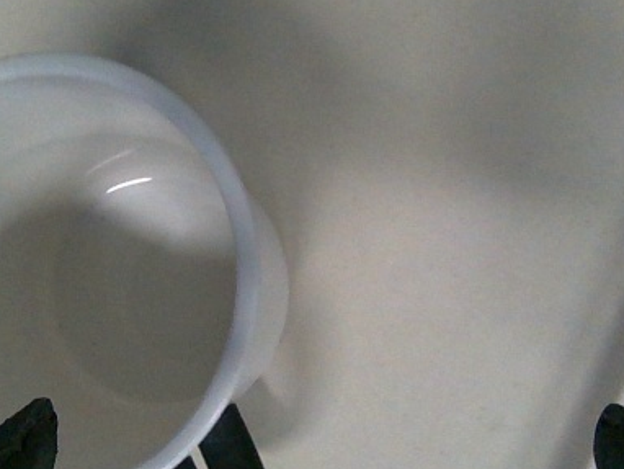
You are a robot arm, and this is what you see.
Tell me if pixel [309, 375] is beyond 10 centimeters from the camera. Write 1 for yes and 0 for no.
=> 1
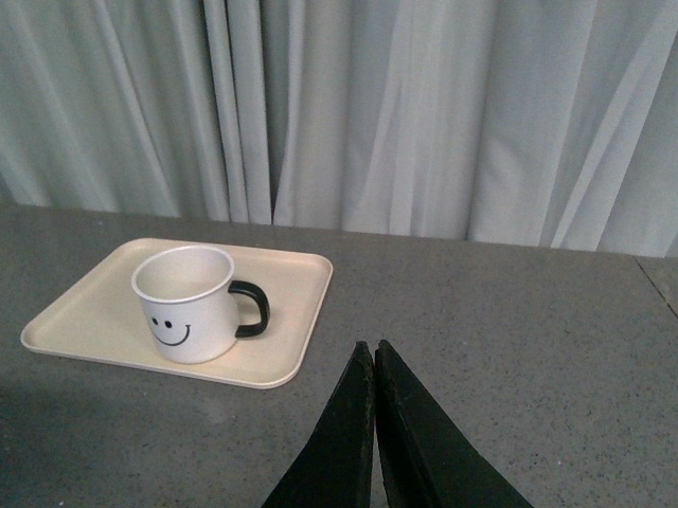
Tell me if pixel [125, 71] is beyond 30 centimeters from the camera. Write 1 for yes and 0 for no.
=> 1
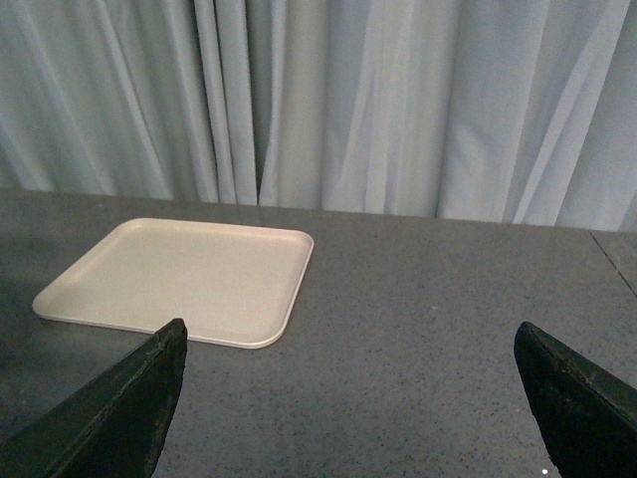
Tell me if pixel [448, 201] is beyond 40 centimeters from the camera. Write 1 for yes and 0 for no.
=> 1
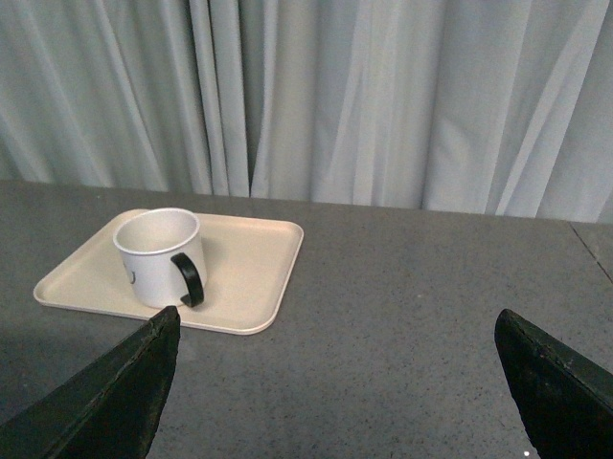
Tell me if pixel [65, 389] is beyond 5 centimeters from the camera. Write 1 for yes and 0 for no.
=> 1
